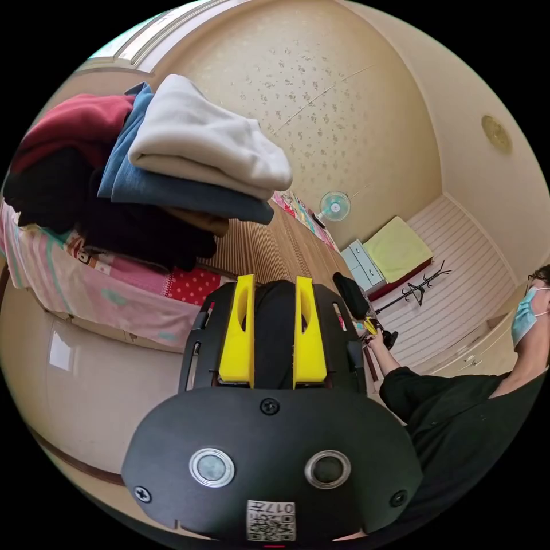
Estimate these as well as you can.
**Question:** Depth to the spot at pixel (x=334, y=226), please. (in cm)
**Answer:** 303.8

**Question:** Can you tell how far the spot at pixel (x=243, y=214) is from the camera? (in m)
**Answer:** 0.324

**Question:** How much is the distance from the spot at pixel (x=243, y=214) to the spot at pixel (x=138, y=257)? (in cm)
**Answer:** 26.5

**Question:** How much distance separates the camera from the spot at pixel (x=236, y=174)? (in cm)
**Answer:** 22.6

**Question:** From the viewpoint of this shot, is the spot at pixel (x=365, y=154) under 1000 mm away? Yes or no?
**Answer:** no

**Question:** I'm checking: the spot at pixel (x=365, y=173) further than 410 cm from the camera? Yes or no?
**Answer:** no

